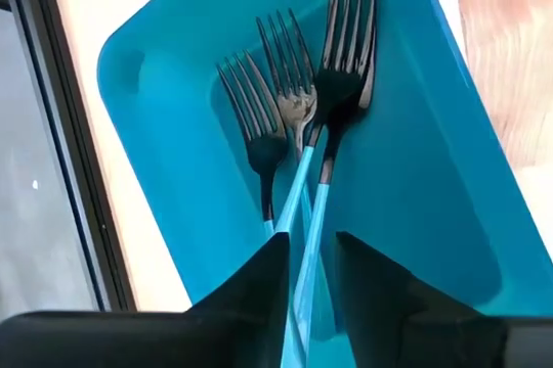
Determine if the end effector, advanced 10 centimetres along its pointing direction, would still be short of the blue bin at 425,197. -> No.
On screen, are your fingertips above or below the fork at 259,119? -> Below.
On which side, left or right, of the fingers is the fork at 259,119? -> Left.
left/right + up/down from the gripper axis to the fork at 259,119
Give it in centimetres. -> 2.1 centimetres left / 2.9 centimetres up.
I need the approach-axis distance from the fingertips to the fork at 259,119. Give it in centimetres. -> 8.7 centimetres.
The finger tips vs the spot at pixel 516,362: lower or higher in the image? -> Higher.
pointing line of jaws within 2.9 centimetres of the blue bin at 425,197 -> No.
